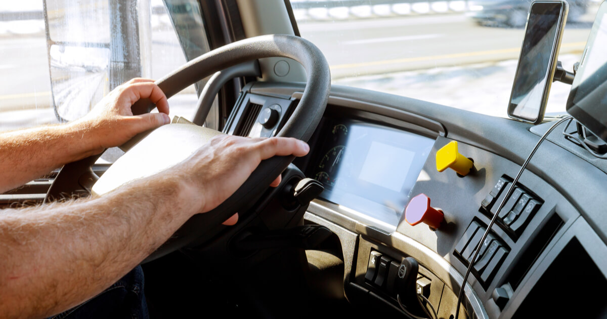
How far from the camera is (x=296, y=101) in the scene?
4.76 feet

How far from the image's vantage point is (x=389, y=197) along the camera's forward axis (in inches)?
46.9

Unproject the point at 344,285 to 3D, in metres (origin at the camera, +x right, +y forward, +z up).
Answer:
(0.10, 1.20, -0.32)

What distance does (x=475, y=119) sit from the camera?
3.28 ft

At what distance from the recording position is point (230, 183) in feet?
2.15

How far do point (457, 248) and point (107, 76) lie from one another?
1257mm

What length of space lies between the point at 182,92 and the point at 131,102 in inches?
26.4

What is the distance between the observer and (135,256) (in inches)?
23.0

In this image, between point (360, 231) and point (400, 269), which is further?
point (360, 231)

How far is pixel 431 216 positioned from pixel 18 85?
1264 millimetres

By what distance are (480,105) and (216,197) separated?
982 millimetres

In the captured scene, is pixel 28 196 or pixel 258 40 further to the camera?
pixel 28 196

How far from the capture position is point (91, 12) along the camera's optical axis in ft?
4.84

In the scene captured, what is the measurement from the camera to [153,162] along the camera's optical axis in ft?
2.69

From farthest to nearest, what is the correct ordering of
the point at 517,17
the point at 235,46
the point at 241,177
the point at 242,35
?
the point at 242,35, the point at 517,17, the point at 235,46, the point at 241,177

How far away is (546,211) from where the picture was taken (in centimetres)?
74

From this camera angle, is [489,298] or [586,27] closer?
[489,298]

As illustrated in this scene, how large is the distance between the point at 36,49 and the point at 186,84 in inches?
24.3

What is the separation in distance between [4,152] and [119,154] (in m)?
0.71

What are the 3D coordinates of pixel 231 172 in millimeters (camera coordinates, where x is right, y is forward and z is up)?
(-101, 655, -19)

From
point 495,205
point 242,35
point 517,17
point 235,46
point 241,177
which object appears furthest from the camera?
point 242,35

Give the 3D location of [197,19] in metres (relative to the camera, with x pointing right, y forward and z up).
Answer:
(-0.39, 1.71, 0.51)

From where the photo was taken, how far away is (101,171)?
1.51m
